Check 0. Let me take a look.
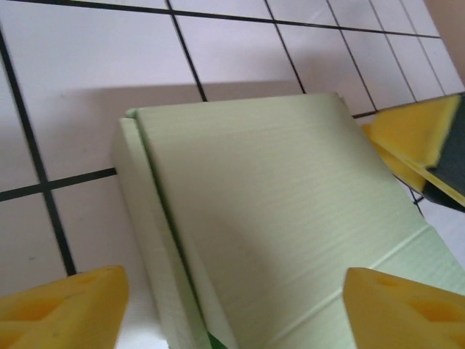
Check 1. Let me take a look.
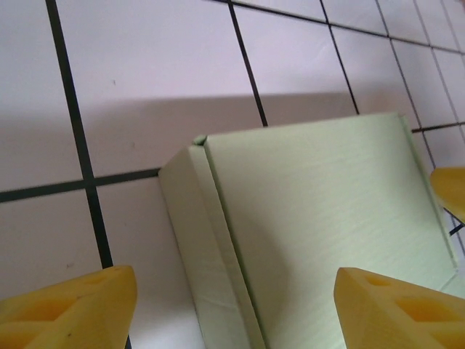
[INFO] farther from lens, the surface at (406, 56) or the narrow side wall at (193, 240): the surface at (406, 56)
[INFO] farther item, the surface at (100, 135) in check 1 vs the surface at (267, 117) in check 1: the surface at (267, 117) in check 1
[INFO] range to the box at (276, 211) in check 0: 128 millimetres
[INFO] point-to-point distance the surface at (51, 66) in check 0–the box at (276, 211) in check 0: 134 millimetres
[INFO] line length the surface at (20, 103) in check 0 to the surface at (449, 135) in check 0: 199 millimetres
